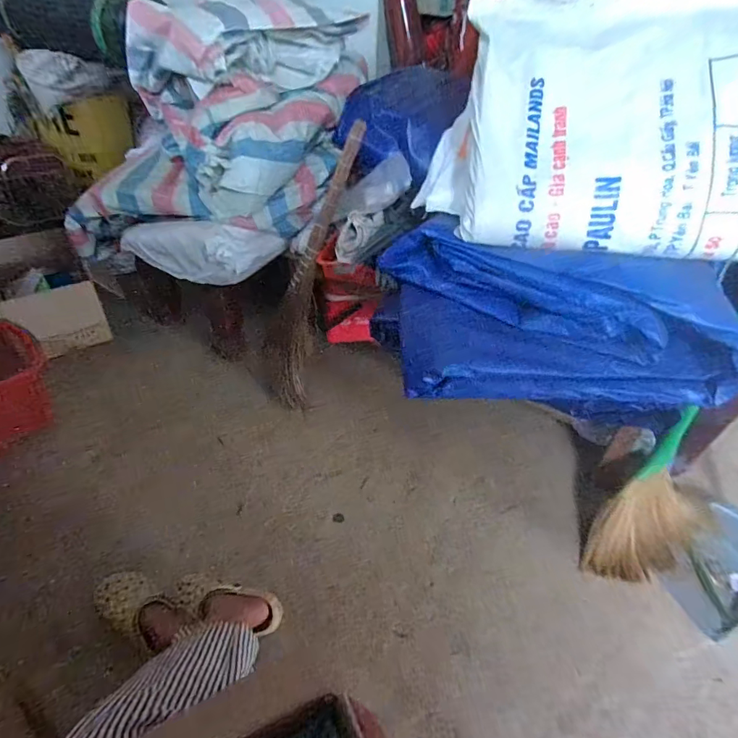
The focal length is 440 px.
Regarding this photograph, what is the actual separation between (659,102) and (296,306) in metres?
1.047

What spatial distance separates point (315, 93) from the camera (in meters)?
1.267

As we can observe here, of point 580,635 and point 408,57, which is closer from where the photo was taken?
point 580,635

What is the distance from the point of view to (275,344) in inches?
59.99

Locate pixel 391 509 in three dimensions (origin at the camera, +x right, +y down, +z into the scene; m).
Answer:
(0.059, 0.388, 1.254)

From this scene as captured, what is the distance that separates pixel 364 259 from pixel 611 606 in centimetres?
102.8

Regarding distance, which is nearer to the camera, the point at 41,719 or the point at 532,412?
the point at 41,719

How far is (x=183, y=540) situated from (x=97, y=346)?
96.3 cm

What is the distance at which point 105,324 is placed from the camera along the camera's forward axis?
1.661 m

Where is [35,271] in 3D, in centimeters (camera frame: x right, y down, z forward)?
(-135.5, -39.7, 172.0)

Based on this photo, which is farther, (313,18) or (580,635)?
(313,18)

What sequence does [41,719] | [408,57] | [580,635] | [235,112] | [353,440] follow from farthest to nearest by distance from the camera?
1. [408,57]
2. [353,440]
3. [235,112]
4. [580,635]
5. [41,719]

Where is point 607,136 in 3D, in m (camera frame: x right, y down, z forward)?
(0.466, -0.457, 0.873)

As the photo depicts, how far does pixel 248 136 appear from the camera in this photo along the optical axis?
113.3 cm

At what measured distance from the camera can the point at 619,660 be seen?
3.348ft

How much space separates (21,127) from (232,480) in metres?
2.042

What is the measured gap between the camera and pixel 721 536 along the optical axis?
1222 mm

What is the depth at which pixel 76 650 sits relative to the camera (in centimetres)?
86.2

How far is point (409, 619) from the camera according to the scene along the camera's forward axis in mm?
1041

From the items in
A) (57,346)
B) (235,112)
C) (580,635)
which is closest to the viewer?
(580,635)

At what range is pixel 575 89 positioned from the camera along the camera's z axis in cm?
89.7

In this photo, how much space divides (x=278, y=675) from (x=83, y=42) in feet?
7.758

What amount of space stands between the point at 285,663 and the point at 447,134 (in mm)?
1320
